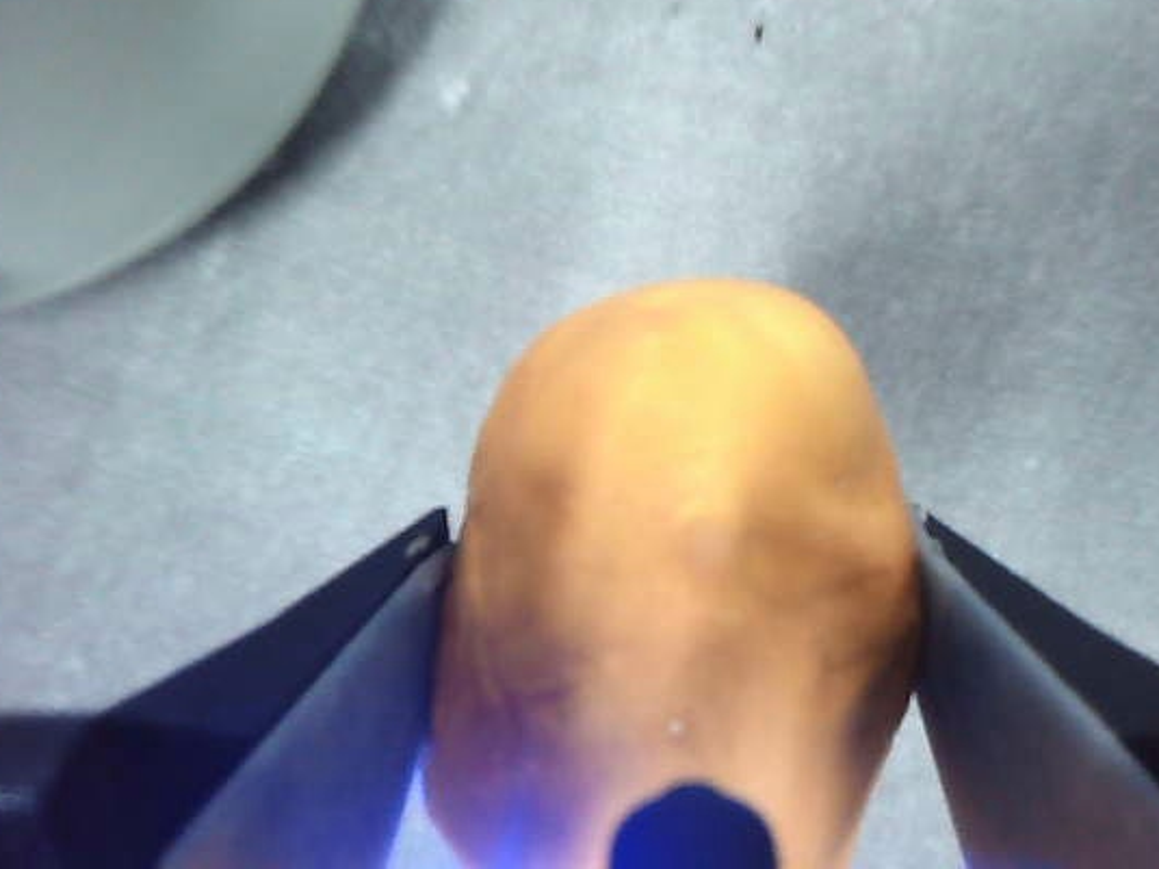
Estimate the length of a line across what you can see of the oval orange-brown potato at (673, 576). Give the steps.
True size: about 5.8 cm
Edges: (673, 282), (673, 783)
Size in the image = 783 - 282 = 501 px
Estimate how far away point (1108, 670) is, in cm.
9.9
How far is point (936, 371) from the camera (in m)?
0.263
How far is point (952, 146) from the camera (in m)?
0.267
